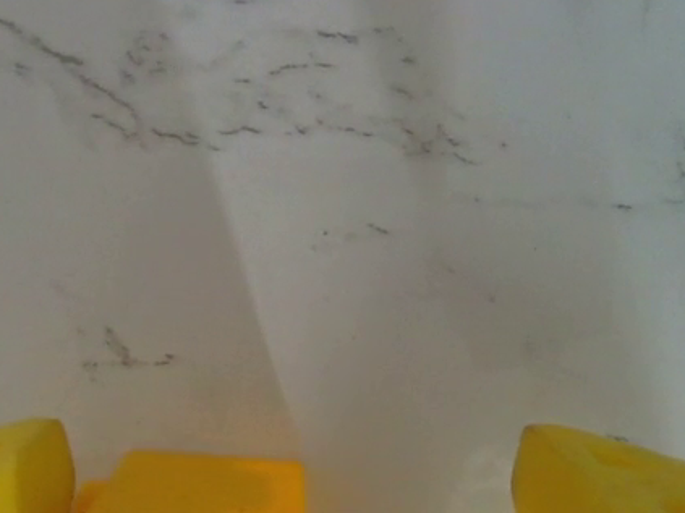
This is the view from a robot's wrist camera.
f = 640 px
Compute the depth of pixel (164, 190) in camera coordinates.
10 cm

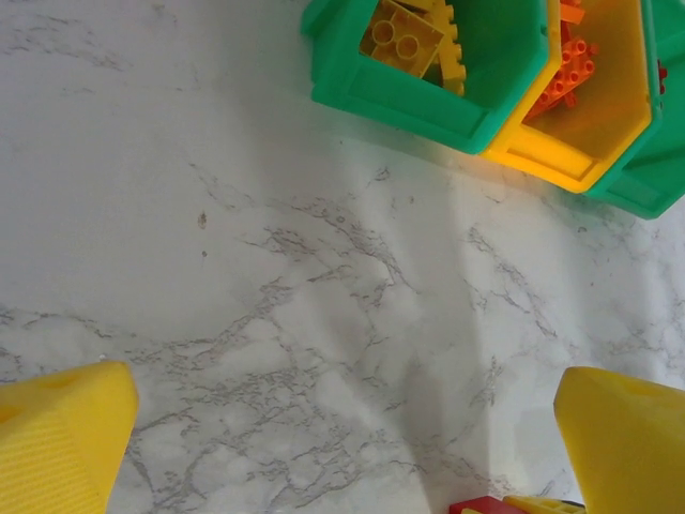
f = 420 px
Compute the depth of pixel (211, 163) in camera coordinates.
21 cm

